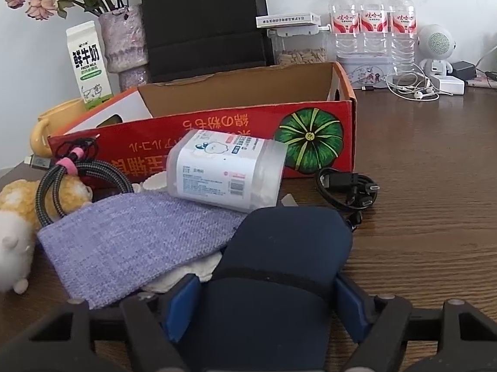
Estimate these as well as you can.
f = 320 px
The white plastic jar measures 0.081 m across.
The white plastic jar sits 0.217 m from the camera.
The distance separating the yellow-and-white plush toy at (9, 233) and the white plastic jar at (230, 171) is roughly 0.182 m.
